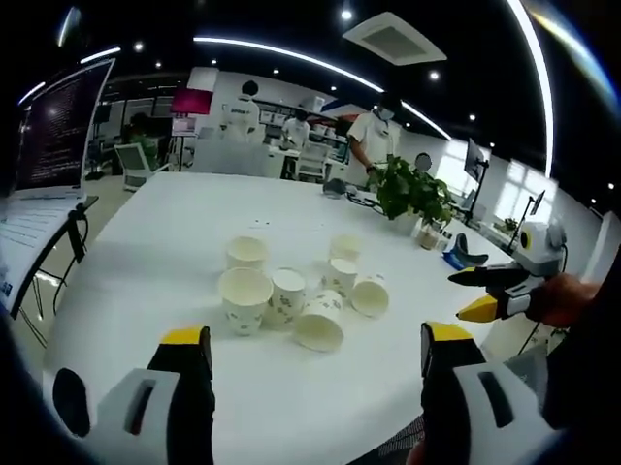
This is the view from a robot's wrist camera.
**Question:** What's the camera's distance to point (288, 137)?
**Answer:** Close to 11.8 feet.

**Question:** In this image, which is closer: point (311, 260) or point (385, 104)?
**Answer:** point (311, 260)

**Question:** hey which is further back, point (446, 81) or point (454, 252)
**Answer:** Looks like point (446, 81).

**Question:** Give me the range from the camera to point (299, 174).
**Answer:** The depth is 9.7 feet.

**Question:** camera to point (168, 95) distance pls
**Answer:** Depth: 9.5 feet.

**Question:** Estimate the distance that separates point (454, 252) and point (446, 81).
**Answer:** Roughly 13.2 feet.

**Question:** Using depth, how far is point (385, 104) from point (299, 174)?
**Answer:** roughly 5.7 feet

